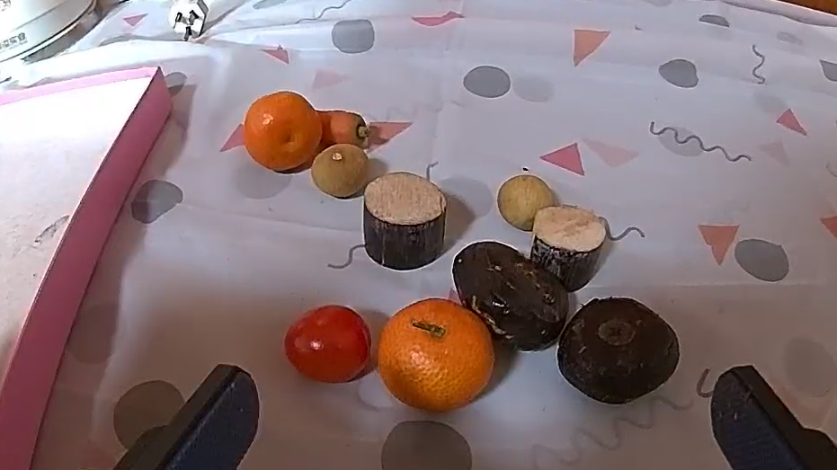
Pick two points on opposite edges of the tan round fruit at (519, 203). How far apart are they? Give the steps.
Actual size ≈ 2.5 cm
Opposite edges: (505, 219), (542, 179)
Apparent size = sqrt((542 - 505)^2 + (219 - 179)^2) = 54 px
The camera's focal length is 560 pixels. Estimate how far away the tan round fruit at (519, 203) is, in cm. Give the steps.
Distance = focal length * actual size / apparent size = 560 * 2.5 / 54 = 25.9 cm
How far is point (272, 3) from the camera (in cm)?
43.6
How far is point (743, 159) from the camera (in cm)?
31.5
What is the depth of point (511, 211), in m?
0.252
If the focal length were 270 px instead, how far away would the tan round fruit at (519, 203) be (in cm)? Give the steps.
Distance = focal length * actual size / apparent size = 270 * 2.5 / 54 = 12.5 cm
